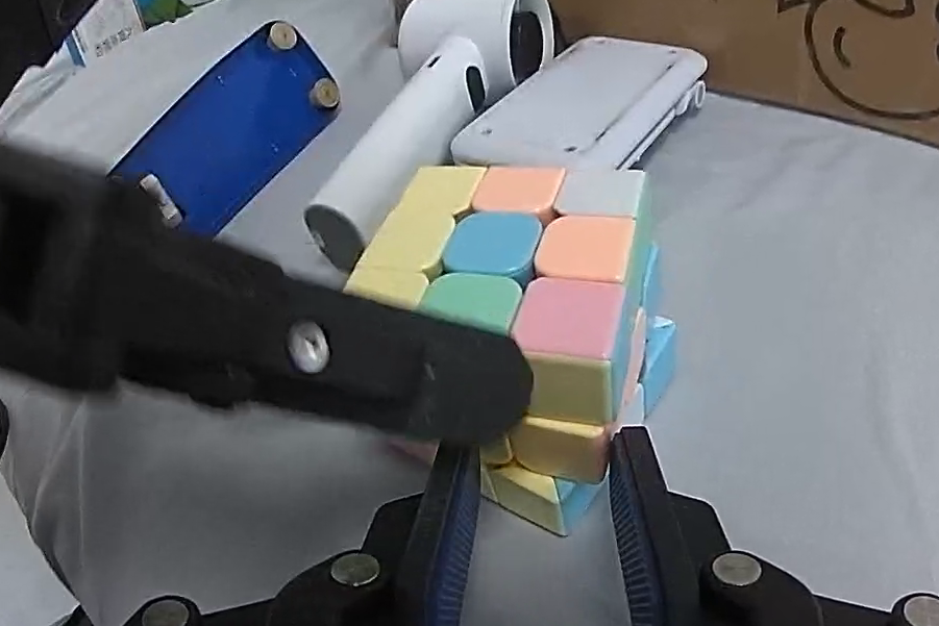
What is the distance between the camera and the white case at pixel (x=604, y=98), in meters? 0.242 meters.
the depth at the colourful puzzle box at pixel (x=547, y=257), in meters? 0.129 meters.
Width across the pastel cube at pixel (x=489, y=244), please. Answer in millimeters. 19 millimeters.
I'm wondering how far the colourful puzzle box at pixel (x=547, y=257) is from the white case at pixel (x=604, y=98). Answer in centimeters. 13.3 centimeters.
